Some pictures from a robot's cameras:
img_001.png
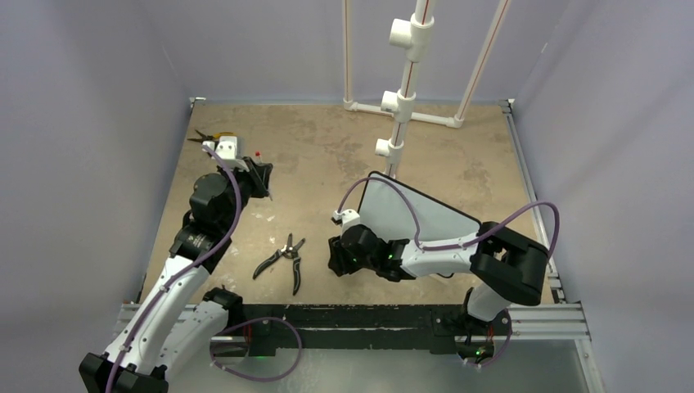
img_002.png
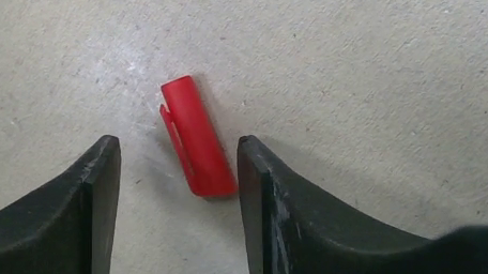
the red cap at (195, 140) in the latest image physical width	0.015 m
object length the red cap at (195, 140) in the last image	0.042 m
